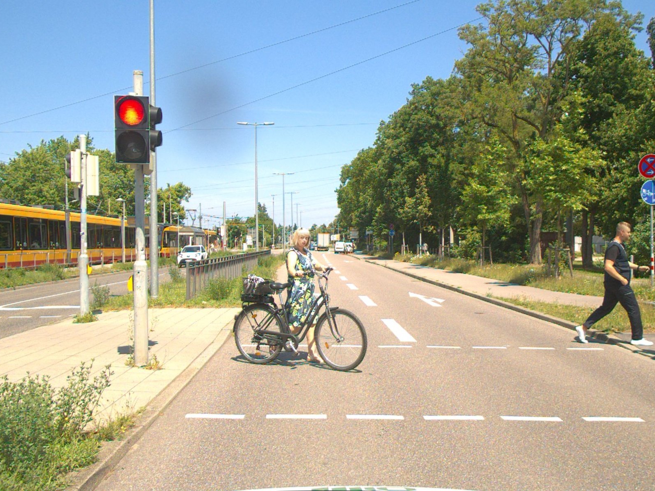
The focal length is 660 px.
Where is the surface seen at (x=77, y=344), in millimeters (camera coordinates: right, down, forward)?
(-3498, 1321, 9246)

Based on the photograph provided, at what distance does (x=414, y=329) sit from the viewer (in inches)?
465

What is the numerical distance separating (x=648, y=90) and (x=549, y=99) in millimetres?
5312

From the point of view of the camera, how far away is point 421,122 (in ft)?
191

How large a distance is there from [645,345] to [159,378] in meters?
7.13

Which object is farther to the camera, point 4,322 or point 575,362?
point 4,322

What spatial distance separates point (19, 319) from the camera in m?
14.1

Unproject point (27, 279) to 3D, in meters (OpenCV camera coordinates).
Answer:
(-11.76, 1.28, 25.94)

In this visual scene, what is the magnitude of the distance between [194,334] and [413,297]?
31.1ft

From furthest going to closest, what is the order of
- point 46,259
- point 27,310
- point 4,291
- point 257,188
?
point 257,188 > point 46,259 > point 4,291 > point 27,310

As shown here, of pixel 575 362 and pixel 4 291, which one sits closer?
pixel 575 362

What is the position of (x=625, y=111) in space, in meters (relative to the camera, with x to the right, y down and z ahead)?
(15.70, -6.72, 34.72)

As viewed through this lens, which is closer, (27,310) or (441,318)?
(441,318)

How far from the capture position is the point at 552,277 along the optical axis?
69.6ft

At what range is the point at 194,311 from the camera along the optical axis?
13714 mm

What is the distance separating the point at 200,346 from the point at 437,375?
354cm

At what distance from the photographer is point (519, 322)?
42.4ft

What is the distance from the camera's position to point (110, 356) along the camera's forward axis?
8.37m

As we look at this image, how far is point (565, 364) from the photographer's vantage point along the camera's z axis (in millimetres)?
8537

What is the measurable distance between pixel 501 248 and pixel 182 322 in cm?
3428

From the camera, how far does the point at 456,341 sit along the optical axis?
10.5m

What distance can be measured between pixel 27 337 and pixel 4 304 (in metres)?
8.83

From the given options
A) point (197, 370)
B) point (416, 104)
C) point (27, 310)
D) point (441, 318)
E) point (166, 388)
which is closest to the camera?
point (166, 388)
